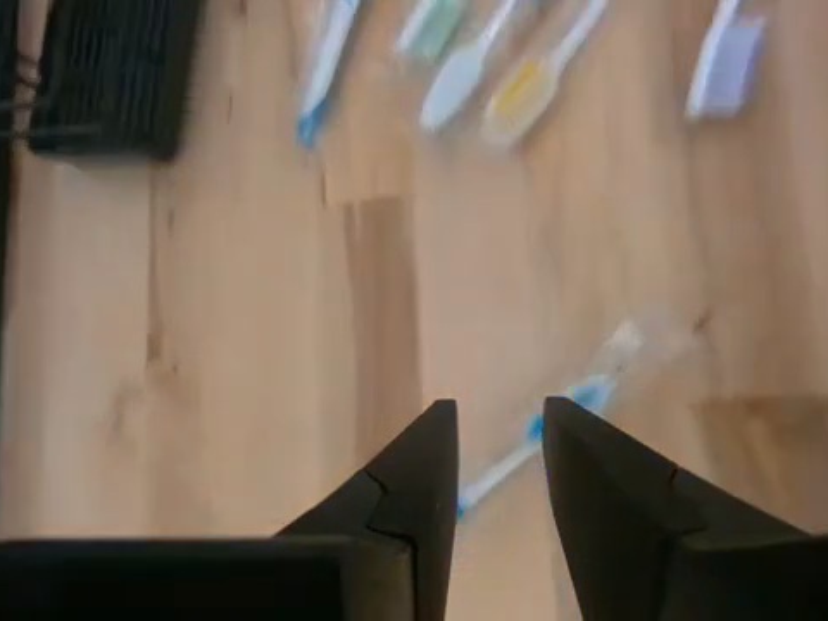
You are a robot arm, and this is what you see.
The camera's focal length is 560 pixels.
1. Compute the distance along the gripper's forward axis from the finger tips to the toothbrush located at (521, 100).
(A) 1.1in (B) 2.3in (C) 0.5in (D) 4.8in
D
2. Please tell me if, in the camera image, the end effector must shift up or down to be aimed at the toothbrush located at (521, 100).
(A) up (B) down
A
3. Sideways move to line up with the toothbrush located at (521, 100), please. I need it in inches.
Right by 0.6in
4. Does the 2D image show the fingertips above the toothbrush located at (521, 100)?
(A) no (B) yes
A
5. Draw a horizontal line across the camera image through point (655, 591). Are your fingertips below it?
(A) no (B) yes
A
